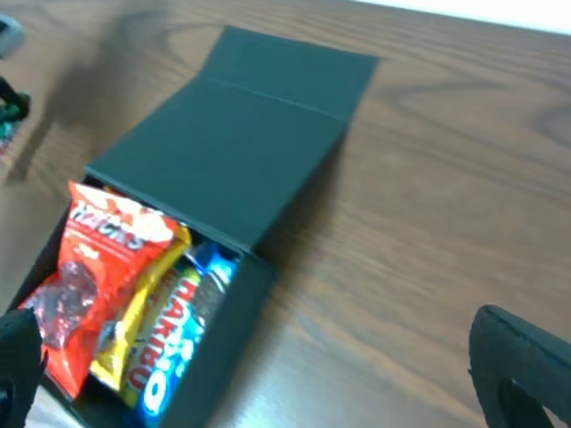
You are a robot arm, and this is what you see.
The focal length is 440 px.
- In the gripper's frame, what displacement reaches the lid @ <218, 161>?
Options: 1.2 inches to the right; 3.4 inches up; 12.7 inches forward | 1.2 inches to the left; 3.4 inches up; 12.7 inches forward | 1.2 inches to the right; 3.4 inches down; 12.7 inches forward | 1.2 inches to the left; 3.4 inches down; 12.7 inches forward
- 1.2 inches to the left; 3.4 inches down; 12.7 inches forward
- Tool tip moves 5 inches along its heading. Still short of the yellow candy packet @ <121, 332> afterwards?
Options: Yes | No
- Yes
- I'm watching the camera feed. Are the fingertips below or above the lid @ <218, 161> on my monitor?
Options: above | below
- below
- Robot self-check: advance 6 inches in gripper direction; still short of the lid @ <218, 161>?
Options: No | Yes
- Yes
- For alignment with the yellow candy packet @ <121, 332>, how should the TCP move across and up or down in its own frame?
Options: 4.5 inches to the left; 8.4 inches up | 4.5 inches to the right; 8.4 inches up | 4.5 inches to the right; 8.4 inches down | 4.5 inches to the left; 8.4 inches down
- 4.5 inches to the left; 8.4 inches down
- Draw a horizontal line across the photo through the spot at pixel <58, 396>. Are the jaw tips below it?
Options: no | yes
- no
